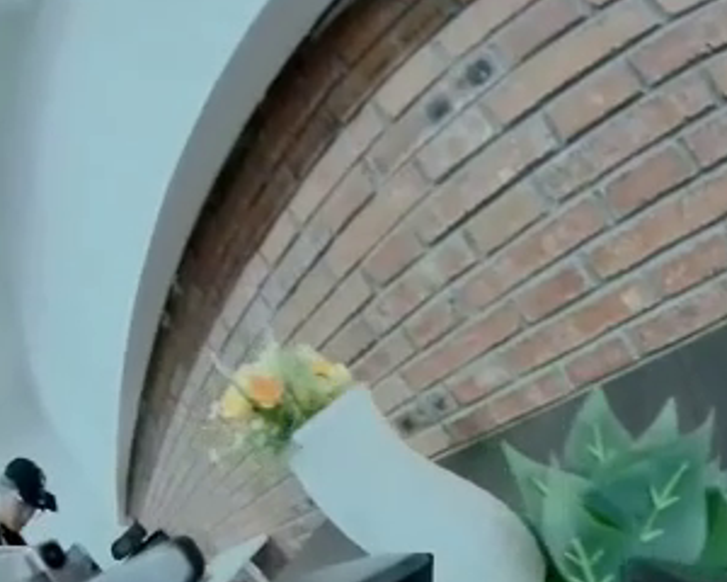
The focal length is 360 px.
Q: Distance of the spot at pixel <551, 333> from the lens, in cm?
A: 46.5 centimeters
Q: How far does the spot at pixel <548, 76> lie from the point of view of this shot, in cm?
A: 40.4 centimeters
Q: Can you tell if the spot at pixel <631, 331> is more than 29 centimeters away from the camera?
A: yes
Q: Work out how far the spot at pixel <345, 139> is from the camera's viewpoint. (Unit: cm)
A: 60.5 centimeters
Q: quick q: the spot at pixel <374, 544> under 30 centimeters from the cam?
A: yes
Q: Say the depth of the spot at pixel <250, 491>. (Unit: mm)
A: 1195 millimeters
